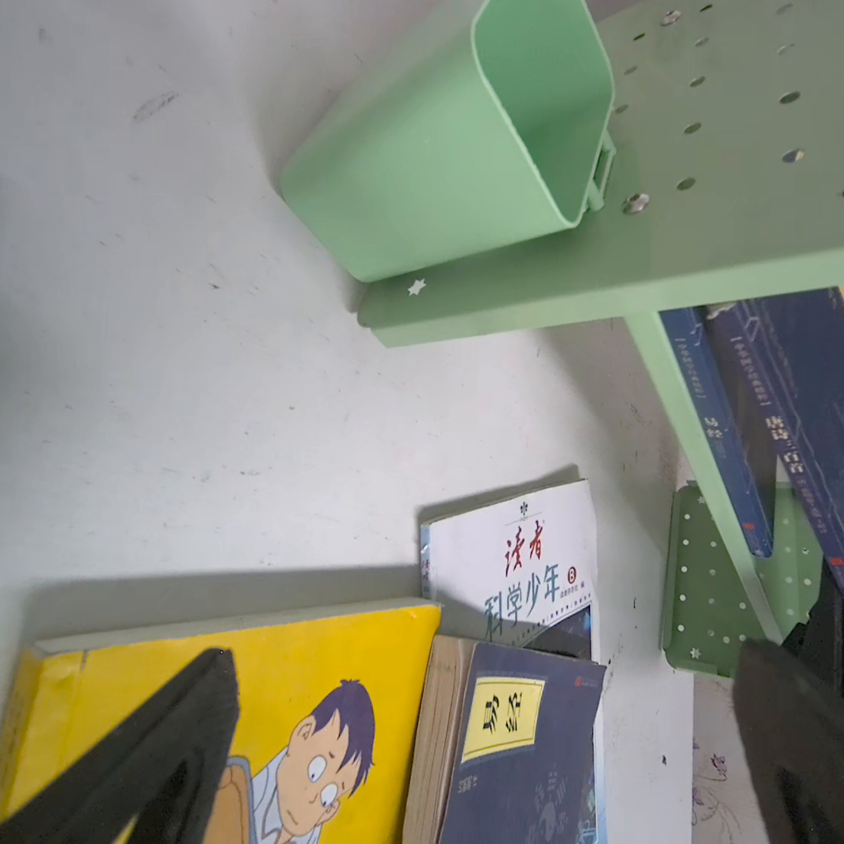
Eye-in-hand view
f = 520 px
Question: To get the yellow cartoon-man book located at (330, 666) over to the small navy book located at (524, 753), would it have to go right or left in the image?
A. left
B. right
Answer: B

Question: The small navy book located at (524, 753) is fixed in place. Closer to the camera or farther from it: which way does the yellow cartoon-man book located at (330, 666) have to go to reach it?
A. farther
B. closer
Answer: A

